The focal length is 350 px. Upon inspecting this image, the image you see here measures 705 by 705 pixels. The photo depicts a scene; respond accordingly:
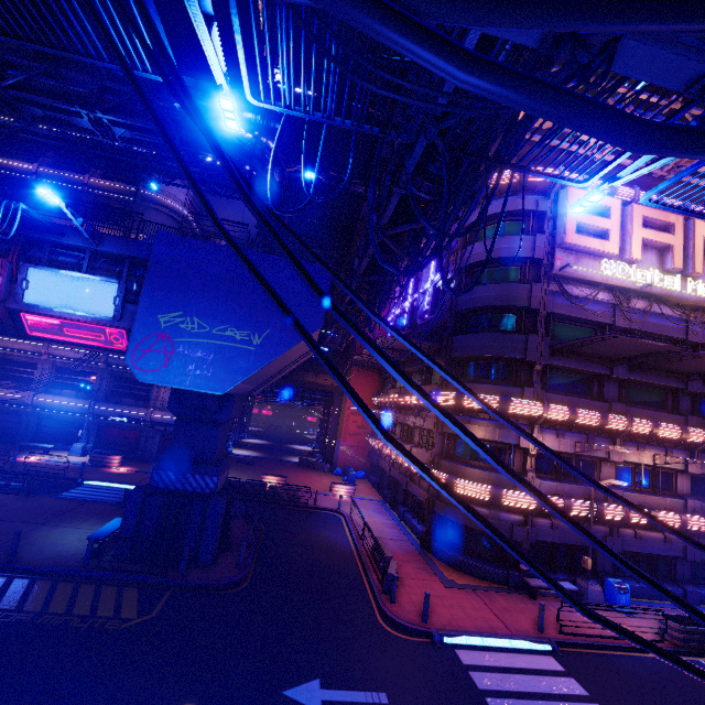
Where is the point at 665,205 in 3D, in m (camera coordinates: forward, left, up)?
(6.89, -6.12, 2.87)

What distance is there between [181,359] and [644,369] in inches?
964

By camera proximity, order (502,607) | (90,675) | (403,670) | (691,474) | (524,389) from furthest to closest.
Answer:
(691,474) → (524,389) → (502,607) → (403,670) → (90,675)

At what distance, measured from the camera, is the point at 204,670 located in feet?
32.4

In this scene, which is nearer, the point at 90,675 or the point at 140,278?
the point at 90,675

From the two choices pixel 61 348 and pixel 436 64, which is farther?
pixel 61 348

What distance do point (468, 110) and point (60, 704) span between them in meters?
14.0

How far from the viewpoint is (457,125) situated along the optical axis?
575cm

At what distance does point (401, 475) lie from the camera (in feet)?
92.2

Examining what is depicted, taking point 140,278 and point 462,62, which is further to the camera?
point 140,278

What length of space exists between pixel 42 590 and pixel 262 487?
1551 centimetres

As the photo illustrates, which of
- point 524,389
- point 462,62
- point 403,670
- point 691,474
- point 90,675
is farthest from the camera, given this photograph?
point 691,474

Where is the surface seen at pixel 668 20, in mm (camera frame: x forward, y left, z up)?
(1719, -1539, 1619)

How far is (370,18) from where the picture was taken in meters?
1.43

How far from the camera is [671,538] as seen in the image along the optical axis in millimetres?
19375

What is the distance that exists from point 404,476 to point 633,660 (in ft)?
51.6

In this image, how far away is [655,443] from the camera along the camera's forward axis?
20.3 meters

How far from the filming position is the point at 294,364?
71.3 feet

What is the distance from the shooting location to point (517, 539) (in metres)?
18.0

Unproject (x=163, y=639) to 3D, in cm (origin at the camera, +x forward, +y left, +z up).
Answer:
(1082, 580, -881)

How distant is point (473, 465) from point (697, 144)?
802 inches

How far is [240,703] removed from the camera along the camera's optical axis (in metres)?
9.02

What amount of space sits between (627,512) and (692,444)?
20.5ft
